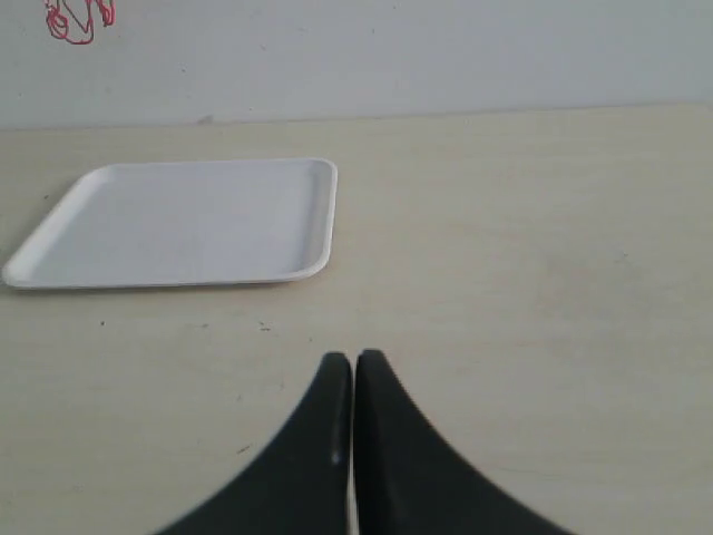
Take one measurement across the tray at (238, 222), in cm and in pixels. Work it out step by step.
Real span: about 26.1 cm
Opposite edges: (36, 228), (333, 219)
Apparent span = sqrt((333 - 36)^2 + (228 - 219)^2) = 297 px
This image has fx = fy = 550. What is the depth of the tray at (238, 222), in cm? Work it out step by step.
Distance from the camera = focal length * real span / apparent span = 550 * 26.1 / 297 = 48.3 cm
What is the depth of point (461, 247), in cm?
44.0
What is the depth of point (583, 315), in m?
0.372
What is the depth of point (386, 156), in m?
0.580
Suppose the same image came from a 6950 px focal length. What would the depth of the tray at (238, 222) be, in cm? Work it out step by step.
Distance from the camera = focal length * real span / apparent span = 6950 * 26.1 / 297 = 610.8 cm
